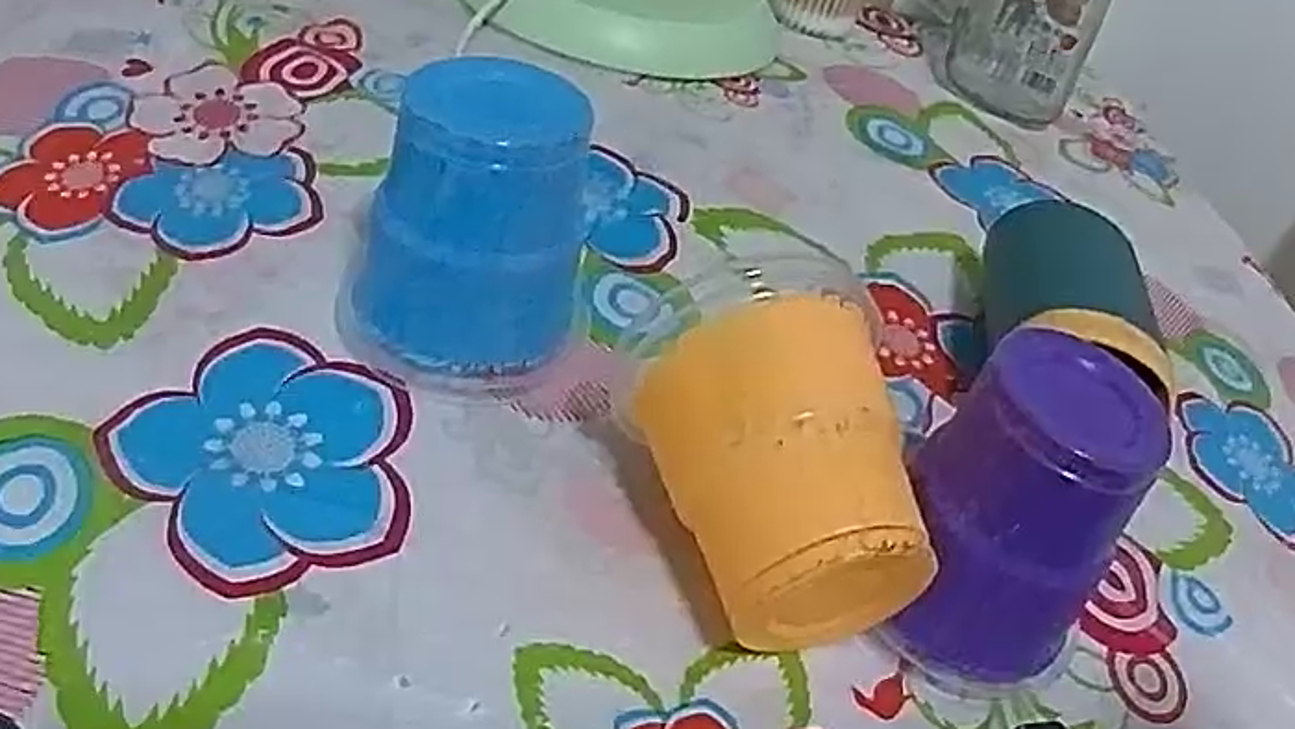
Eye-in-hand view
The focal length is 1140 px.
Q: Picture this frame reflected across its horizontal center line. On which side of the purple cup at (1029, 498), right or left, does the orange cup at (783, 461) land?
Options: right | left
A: left
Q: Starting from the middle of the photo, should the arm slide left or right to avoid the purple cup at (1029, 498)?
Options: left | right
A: left
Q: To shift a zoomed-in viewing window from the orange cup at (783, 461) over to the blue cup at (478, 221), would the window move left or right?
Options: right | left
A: left
